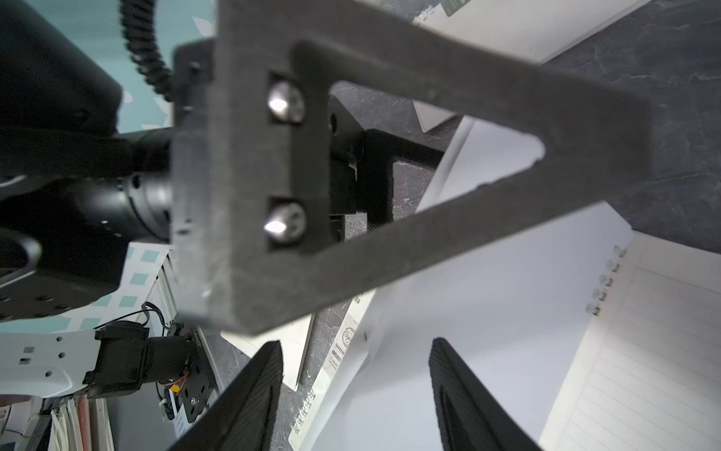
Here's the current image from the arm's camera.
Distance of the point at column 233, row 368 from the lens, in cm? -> 37.7 cm
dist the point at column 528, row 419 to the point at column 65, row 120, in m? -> 0.288 m
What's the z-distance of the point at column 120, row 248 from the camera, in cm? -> 13.9 cm
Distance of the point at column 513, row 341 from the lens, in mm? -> 189 mm
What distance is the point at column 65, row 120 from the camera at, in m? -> 0.091 m
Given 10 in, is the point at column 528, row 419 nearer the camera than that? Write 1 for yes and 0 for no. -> 1
